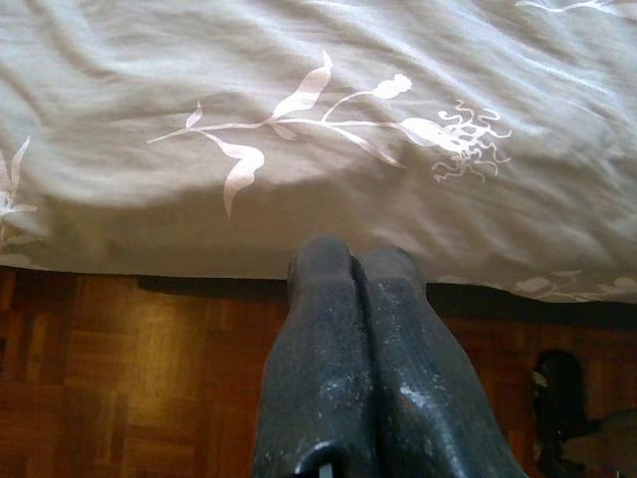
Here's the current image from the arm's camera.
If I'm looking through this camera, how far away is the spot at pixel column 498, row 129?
approx. 27.3 centimetres

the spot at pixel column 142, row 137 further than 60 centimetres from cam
nope

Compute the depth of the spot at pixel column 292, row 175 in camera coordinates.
approx. 28.3 centimetres

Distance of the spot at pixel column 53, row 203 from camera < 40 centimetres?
yep

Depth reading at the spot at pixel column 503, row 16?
approx. 28.4 centimetres

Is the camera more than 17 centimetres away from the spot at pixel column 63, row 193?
yep

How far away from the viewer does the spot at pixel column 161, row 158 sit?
approx. 29.7 centimetres

